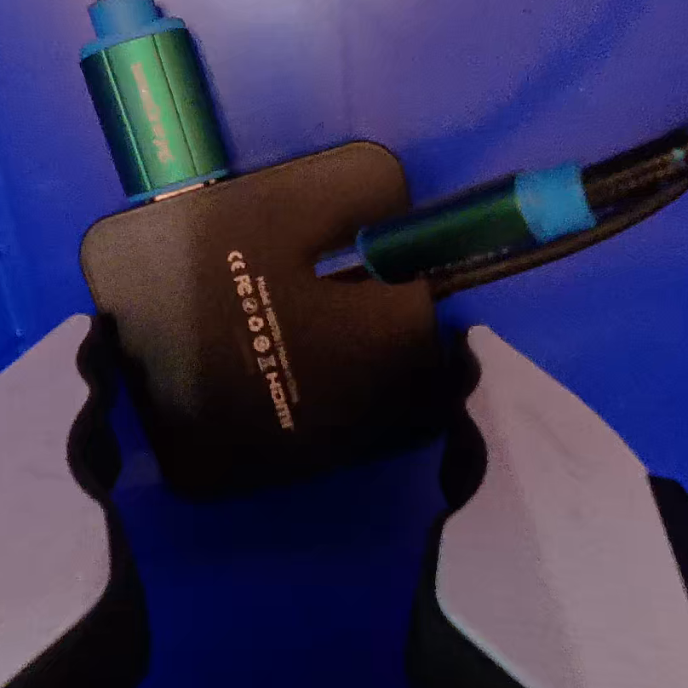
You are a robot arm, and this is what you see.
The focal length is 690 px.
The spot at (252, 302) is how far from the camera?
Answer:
about 125 mm
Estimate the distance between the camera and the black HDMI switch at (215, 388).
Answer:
about 129 mm
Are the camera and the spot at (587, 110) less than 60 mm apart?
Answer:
no
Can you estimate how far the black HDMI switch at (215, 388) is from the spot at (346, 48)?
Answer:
about 68 mm
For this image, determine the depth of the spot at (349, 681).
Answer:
about 137 mm
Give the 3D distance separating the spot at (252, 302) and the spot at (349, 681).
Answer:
about 79 mm
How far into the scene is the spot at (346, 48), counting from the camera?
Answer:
about 132 mm
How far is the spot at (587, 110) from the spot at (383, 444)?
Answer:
about 75 mm
